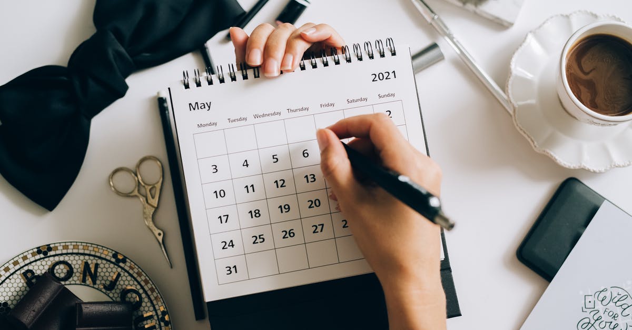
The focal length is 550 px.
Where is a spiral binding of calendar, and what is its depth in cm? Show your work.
Position in the image: (303, 62)
Opposite edges: (182, 81), (394, 46)
Span in the image = √((394 − 182)² + (81 − 46)²) = 215 px
Physical span ≈ 16.9 cm
Distance = focal length × physical span / span in the image = 550 × 16.9 / 215 = 43.2 cm
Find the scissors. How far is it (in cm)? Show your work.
Position in the image: (145, 197)
Opposite edges: (136, 164), (170, 267)
Span in the image = √((170 − 136)² + (267 − 164)²) = 108 px
Physical span ≈ 9.3 cm
Distance = focal length × physical span / span in the image = 550 × 9.3 / 108 = 47.4 cm
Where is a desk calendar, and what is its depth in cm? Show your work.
Position in the image: (278, 167)
Opposite edges: (203, 290), (358, 46)
Span in the image = √((358 − 203)² + (290 − 46)²) = 289 px
Physical span ≈ 22.4 cm
Distance = focal length × physical span / span in the image = 550 × 22.4 / 289 = 42.6 cm
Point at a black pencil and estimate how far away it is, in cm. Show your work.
Position in the image: (180, 210)
Opposite edges: (160, 94), (201, 318)
Span in the image = √((201 − 160)² + (318 − 94)²) = 228 px
Physical span ≈ 19.4 cm
Distance = focal length × physical span / span in the image = 550 × 19.4 / 228 = 46.8 cm
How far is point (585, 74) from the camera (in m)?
0.45
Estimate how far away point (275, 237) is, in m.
0.42
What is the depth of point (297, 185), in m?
0.42
